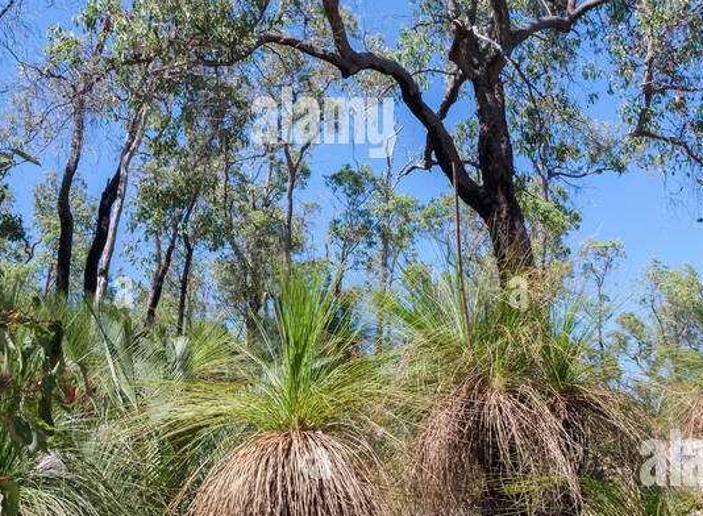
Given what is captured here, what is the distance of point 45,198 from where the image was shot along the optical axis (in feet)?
83.9

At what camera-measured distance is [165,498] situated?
4.96m

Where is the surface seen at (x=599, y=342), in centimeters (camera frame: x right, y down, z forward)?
(129, 43, 517)

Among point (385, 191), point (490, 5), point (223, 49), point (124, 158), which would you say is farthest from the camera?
point (385, 191)

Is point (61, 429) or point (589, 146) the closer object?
point (61, 429)

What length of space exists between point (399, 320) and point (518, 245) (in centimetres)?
298

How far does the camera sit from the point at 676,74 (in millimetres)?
10919

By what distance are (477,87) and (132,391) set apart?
6.13 metres

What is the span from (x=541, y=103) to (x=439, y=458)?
8.82m

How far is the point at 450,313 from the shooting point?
5200 millimetres

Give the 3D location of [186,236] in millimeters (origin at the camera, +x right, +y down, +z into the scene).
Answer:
(-3271, -443, 19229)

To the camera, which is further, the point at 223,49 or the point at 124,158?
the point at 124,158

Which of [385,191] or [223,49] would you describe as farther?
[385,191]

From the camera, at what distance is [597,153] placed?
13.1 meters

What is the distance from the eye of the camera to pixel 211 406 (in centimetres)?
487

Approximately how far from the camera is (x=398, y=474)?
486 cm

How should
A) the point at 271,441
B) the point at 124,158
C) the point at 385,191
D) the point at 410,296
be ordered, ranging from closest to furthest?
the point at 271,441
the point at 410,296
the point at 124,158
the point at 385,191

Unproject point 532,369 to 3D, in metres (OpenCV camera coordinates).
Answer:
(0.90, 0.55, 4.99)

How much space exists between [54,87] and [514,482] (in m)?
9.62

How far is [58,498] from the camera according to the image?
4281 millimetres

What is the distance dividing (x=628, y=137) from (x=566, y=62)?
1790 millimetres

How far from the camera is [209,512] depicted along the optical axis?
4.45m

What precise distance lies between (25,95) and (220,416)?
953cm
